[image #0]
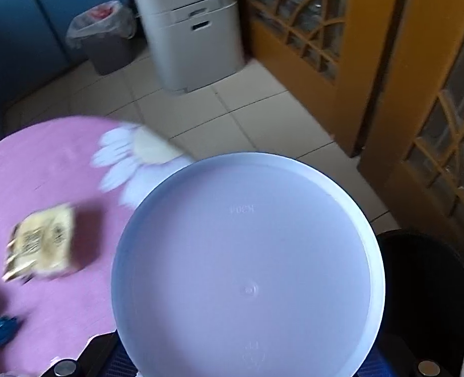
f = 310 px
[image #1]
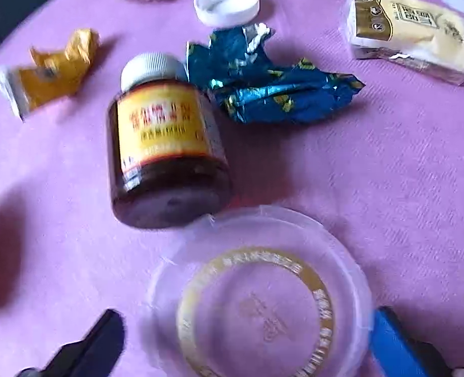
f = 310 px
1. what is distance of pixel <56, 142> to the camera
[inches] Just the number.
6.2
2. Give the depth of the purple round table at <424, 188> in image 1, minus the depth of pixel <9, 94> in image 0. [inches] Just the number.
-46.7
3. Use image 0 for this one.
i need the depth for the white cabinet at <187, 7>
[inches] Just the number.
35.5
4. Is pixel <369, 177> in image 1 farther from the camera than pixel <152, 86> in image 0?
nope
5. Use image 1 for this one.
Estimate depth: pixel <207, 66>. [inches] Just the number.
4.8
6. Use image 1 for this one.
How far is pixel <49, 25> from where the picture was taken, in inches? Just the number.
8.4
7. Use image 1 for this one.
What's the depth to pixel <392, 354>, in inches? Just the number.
3.1
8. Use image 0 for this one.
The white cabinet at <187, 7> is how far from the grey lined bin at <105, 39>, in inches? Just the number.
19.7
